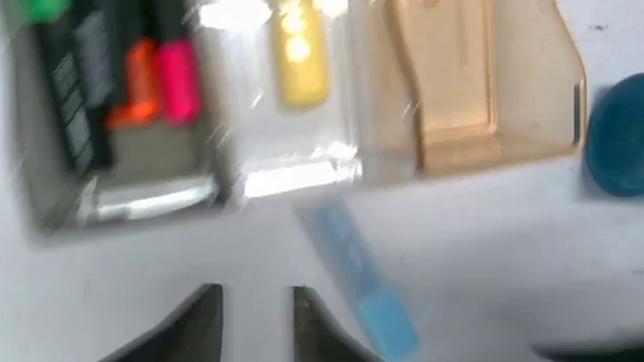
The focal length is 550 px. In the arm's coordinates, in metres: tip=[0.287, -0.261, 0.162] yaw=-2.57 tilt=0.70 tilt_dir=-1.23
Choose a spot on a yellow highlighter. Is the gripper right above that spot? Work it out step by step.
Yellow highlighter: pixel (301, 48)
Spot straight below the gripper: (214, 211)
Gap right in the picture ~ 0.044 m
Gap up in the picture ~ 0.083 m
Picture right, in the arm's axes = (cos(yaw), sin(yaw)) = (cos(-2.57), sin(-2.57)) = (-0.841, -0.541)
Picture up, in the arm's axes = (-sin(yaw), cos(yaw)) = (0.541, -0.841)
Move = gap right * picture right + gap up * picture up = 0.044 * (-0.841, -0.541) + 0.083 * (0.541, -0.841) = (0.008, -0.094) m
Goal = tip + move = (0.287, -0.261) + (0.008, -0.094) = (0.295, -0.355) m
Distance to move = sqrt(0.008**2 + (-0.094)**2) = 0.094 m
Lined up (within 0.02 m)? 0.094 >= 0.02, so no
